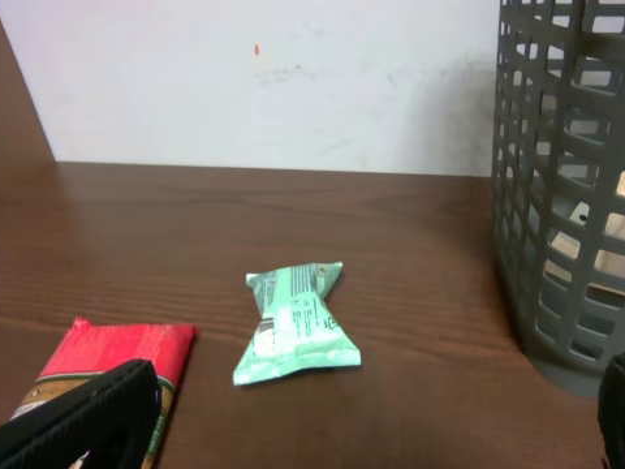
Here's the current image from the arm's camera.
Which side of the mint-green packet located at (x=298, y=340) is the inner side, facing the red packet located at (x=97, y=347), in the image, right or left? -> left
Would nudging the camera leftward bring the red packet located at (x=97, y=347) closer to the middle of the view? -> yes
